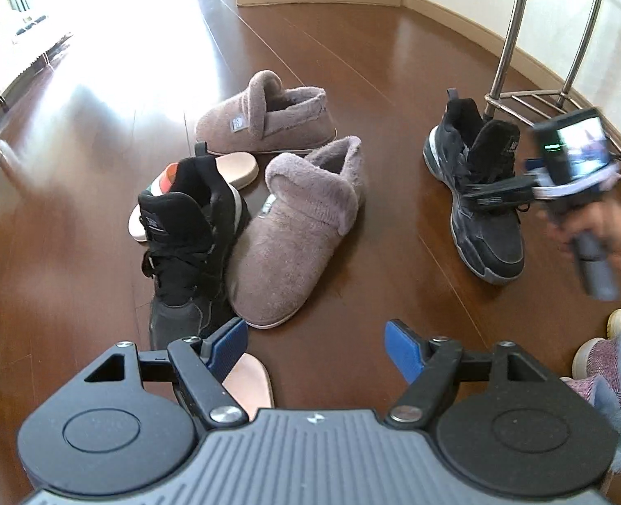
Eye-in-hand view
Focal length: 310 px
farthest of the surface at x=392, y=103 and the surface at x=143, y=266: The surface at x=392, y=103.
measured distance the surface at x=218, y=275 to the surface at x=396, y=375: 24 centimetres.
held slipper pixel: Not found.
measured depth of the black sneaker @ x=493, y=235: 31 centimetres.
